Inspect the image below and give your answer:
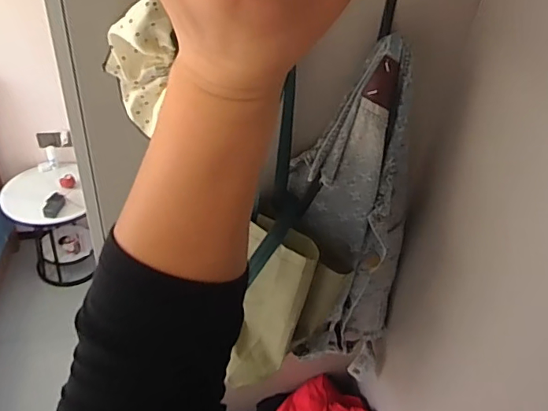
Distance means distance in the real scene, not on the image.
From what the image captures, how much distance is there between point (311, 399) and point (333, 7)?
3.700 feet

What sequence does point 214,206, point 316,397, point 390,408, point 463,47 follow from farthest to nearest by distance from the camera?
point 316,397 → point 390,408 → point 463,47 → point 214,206

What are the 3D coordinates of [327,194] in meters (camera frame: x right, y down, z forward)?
(0.082, -0.016, 0.740)

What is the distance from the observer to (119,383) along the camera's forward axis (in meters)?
0.290

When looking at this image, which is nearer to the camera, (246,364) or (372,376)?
(246,364)

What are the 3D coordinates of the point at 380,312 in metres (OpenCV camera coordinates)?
(0.215, 0.216, 0.978)

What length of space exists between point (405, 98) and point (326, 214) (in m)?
0.221

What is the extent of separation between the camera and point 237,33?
0.621 feet

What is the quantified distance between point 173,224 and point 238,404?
1.099 metres

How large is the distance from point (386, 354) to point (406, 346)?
0.104m

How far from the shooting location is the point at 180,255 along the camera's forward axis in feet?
0.839

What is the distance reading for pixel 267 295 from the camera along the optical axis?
77.9 cm

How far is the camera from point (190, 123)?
22.9 centimetres

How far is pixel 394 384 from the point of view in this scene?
3.337 ft

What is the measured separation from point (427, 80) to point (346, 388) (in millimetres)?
851

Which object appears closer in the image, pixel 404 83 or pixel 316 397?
pixel 404 83

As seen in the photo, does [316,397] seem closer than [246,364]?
No

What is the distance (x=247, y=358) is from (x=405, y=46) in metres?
0.570

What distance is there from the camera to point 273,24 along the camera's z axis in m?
0.188

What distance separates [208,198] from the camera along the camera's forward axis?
9.57 inches

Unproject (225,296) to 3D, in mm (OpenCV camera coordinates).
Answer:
(-32, 60, 319)

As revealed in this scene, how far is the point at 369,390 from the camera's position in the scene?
1.146m

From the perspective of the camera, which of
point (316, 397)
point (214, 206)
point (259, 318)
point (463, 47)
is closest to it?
point (214, 206)
